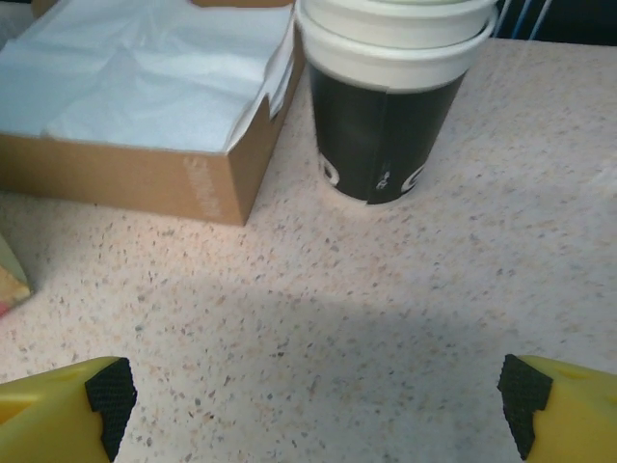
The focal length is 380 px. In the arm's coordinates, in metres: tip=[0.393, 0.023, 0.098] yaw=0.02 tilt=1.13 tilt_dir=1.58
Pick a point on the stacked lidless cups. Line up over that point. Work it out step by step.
Stacked lidless cups: at (390, 106)
Where the gripper would land: (312, 443)
Gap right in the image ≈ 0.036 m
Gap up in the image ≈ 0.121 m
Image right, in the arm's axes = (cos(yaw), sin(yaw)) = (cos(0.02), sin(0.02)) = (1.000, 0.020)
Image up, in the arm's axes = (-sin(yaw), cos(yaw)) = (-0.020, 1.000)
Move = gap right × image right + gap up × image up = 0.036 × (1.000, 0.020) + 0.121 × (-0.020, 1.000) = (0.034, 0.122) m
Goal = tip + move = (0.393, 0.023) + (0.034, 0.122) = (0.427, 0.145) m
Distance to move = √(0.034² + 0.122²) = 0.127 m
Already lined up (within 0.02 m)? 0.127 ≥ 0.02, so no
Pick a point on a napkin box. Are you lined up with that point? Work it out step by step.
Napkin box: at (145, 124)
Where the gripper would land: (312, 443)
Gap right in the image ≈ -0.096 m
Gap up in the image ≈ 0.157 m
Image right, in the arm's axes = (cos(yaw), sin(yaw)) = (cos(0.02), sin(0.02)) = (1.000, 0.020)
Image up, in the arm's axes = (-sin(yaw), cos(yaw)) = (-0.020, 1.000)
Move = gap right × image right + gap up × image up = -0.096 × (1.000, 0.020) + 0.157 × (-0.020, 1.000) = (-0.099, 0.155) m
Goal = tip + move = (0.393, 0.023) + (-0.099, 0.155) = (0.294, 0.178) m
Distance to move = √((-0.099)² + 0.155²) = 0.184 m
Lined up (within 0.02 m)? 0.184 ≥ 0.02, so no
